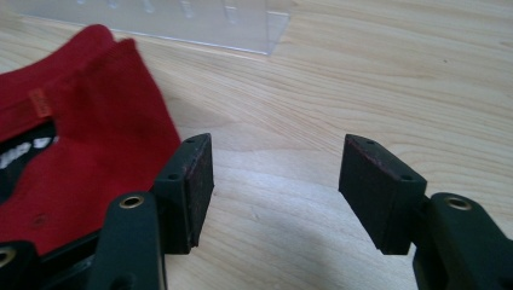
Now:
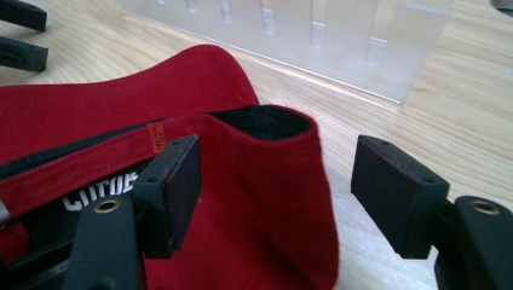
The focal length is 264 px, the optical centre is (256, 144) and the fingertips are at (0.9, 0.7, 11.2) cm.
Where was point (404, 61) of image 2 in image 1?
[254, 14]
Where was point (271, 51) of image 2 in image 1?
[157, 28]
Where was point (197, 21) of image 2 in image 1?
[88, 12]
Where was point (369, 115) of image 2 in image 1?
[243, 67]
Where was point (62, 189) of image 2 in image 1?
out of view
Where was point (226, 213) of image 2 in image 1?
[114, 156]
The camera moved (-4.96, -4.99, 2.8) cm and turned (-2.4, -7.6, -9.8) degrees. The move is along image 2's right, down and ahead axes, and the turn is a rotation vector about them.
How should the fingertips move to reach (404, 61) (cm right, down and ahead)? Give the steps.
In image 1: (254, 14)
Lens distortion: small
With the camera's turn undone = (254, 14) rotated by (2.4, 7.6, 9.8) degrees = (313, 3)
Parallax in x = 313 - 404 = -91 px
Pixels from centre = 313 - 256 = 57 px
Depth = (focal length * move right - pixels from centre * move ahead) / parallax = (264 * (-4.96) - 57 * 2.8) / (-91) = (-1309.44 - 159.6) / (-91) = -1469.04 / (-91) = 16.1 cm
Right of the camera ≈ 9.1 cm
Down from the camera ≈ -5.2 cm
From the fingertips = (right, down, depth) - fingertips = (9.1, -5.2, 16.1) - (0.9, 0.7, 11.2) = (8.2, -5.9, 4.9) cm
Between the fingers? no
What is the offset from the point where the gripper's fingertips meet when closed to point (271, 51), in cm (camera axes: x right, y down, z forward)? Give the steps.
In image 1: (157, 28)
Lens distortion: small
With the camera's turn undone = (157, 28) rotated by (2.4, 7.6, 9.8) degrees = (215, 7)
Parallax in x = 215 - 271 = -56 px
Pixels from centre = 215 - 256 = -41 px
Depth = (focal length * move right - pixels from centre * move ahead) / parallax = (264 * (-4.96) - (-41) * 2.8) / (-56) = (-1309.44 - (-114.8)) / (-56) = -1194.64 / (-56) = 21.3 cm
Right of the camera = (x - centre x) * depth / focal length = (271 - 256) * 21.3 / 264 = 1.2 cm
Down from the camera = (y - centre y) * depth / focal length = (51 - 144) * 21.3 / 264 = -7.5 cm
From the fingertips = (right, down, depth) - fingertips = (1.2, -7.5, 21.3) - (0.9, 0.7, 11.2) = (0.3, -8.2, 10.1) cm
Between the fingers? no
